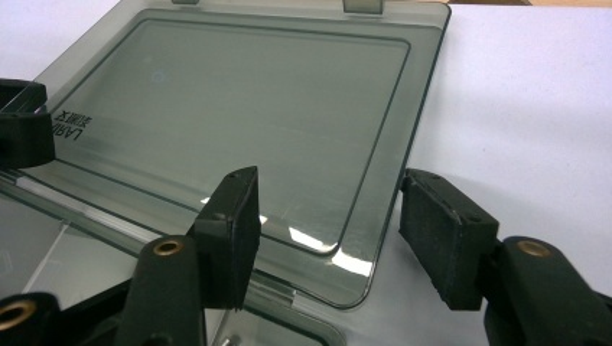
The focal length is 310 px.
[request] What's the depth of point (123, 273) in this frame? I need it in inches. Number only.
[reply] 5.1
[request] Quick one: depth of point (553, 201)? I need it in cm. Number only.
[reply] 10.9
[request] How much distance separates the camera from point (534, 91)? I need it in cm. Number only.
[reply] 12.4
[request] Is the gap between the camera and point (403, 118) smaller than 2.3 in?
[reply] no
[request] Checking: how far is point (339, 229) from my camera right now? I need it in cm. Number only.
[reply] 11.1
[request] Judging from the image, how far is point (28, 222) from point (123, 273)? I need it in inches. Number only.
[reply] 2.1
